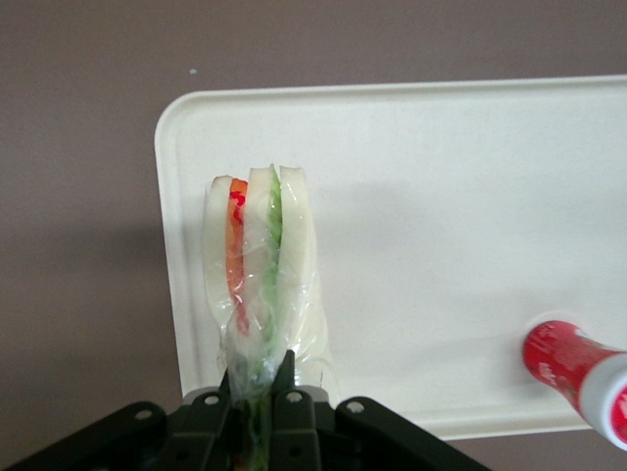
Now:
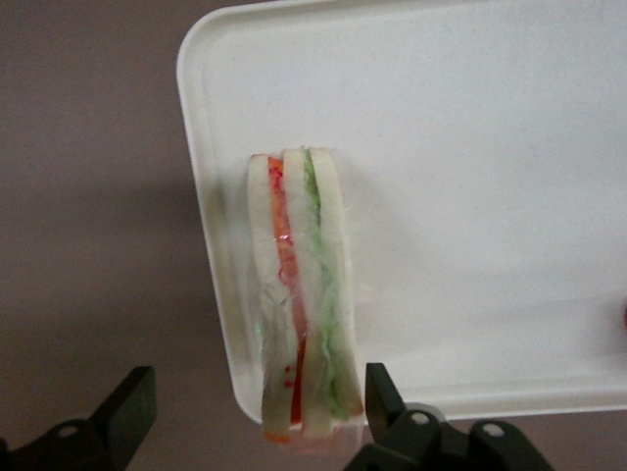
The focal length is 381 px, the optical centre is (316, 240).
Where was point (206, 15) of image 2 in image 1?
[183, 95]
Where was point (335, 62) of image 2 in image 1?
[287, 137]
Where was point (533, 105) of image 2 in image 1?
[442, 180]
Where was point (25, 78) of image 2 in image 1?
[20, 133]
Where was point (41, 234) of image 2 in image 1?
[15, 268]
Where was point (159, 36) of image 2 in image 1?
[142, 108]
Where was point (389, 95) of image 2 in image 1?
[329, 166]
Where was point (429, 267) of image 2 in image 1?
[362, 308]
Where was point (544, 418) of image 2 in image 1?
[461, 444]
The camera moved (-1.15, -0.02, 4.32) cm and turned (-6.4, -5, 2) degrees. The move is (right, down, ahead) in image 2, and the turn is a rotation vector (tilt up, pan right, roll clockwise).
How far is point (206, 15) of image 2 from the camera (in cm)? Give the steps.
In image 1: (183, 95)
Lens distortion: small
With the camera's turn undone = (183, 95) rotated by (6.4, 5, -2) degrees = (208, 53)
Disparity in y = 53 - 15 = 38 px
Pixels from centre = 53 - 240 = -187 px
Depth = (focal length · move down - pixels from centre · move ahead) / disparity = (381 · (-0.02) - (-187) · 4.32) / 38 = (-7.62 - (-807.84)) / 38 = 800.22 / 38 = 21.1 cm
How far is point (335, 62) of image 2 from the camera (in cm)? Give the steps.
In image 1: (287, 137)
Lens distortion: small
With the camera's turn undone = (287, 137) rotated by (6.4, 5, -2) degrees = (315, 91)
Disparity in y = 91 - 62 = 29 px
Pixels from centre = 91 - 240 = -149 px
Depth = (focal length · move down - pixels from centre · move ahead) / disparity = (381 · (-0.02) - (-149) · 4.32) / 29 = (-7.62 - (-643.68)) / 29 = 636.06 / 29 = 21.9 cm
